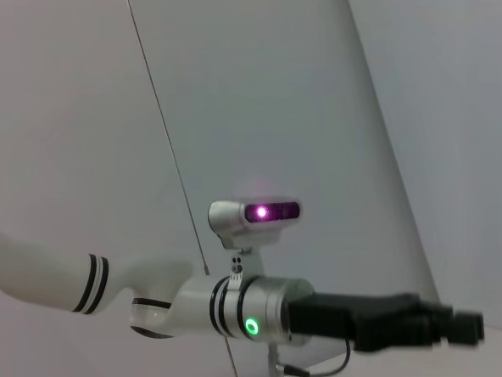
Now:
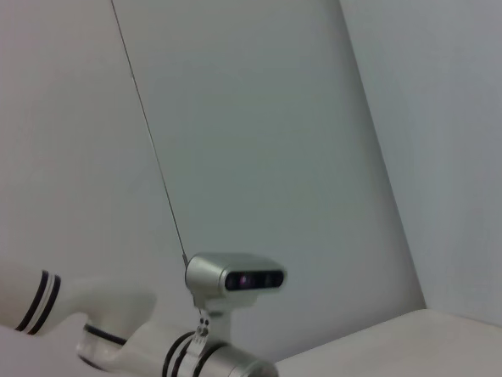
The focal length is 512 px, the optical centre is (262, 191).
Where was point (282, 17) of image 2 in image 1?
[298, 34]
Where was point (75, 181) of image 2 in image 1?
[102, 195]
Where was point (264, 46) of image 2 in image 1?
[281, 62]
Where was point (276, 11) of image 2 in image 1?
[292, 28]
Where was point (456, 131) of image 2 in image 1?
[472, 141]
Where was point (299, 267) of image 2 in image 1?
[319, 276]
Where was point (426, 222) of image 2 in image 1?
[444, 231]
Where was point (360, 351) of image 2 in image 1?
[381, 359]
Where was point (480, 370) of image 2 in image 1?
[501, 376]
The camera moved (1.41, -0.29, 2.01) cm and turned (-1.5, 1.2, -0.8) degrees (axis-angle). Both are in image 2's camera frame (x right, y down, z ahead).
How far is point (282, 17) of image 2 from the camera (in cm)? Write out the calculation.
Same point in image 1: (298, 34)
Lens distortion: small
Corrected for the turn = (298, 34) rotated by (1.5, -1.2, 0.8) degrees = (290, 20)
Disparity in x = 290 - 282 = 8 px, too small to triangulate
Depth ≈ 83.5 cm
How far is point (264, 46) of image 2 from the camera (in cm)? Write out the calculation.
Same point in image 1: (281, 62)
Lens distortion: small
Corrected for the turn = (281, 62) rotated by (1.5, -1.2, 0.8) degrees = (272, 48)
Disparity in x = 272 - 264 = 8 px, too small to triangulate
Depth ≈ 82.7 cm
